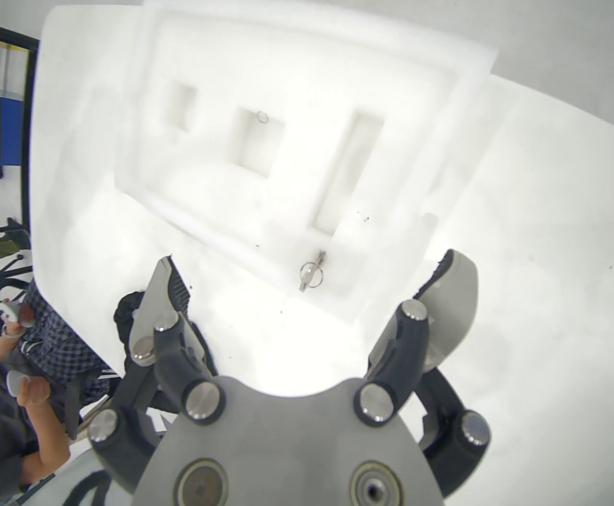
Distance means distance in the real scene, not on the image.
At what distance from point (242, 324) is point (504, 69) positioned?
0.342 meters

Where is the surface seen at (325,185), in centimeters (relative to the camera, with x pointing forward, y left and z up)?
(18.1, -1.9, 4.5)

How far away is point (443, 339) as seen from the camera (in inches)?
3.03

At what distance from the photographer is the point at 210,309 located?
29.7cm

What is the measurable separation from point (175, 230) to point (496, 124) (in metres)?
0.341

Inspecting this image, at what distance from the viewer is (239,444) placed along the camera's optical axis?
50 millimetres

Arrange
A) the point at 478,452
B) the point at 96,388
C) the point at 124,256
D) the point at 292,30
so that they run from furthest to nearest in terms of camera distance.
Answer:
1. the point at 96,388
2. the point at 124,256
3. the point at 292,30
4. the point at 478,452

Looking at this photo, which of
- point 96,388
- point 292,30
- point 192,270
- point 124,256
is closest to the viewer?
point 292,30

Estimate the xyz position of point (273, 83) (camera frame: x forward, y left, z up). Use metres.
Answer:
(0.178, 0.023, 0.127)

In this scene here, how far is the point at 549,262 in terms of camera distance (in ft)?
0.524

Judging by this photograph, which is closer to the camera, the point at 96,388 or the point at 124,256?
the point at 124,256

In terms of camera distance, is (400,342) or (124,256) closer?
(400,342)

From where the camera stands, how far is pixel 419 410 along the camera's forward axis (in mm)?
222

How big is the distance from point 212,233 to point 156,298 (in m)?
0.146

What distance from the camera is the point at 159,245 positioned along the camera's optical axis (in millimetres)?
308

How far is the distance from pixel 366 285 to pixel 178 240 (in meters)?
0.240

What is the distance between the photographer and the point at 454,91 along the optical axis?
14.4 cm

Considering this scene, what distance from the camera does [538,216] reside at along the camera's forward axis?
15.7cm

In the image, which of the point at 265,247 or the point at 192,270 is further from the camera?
the point at 192,270

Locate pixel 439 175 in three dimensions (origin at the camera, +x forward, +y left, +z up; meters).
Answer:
(0.175, -0.108, 0.053)

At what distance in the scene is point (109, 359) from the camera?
0.417 metres

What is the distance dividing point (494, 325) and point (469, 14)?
0.796 feet

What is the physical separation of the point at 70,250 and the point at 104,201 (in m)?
0.162
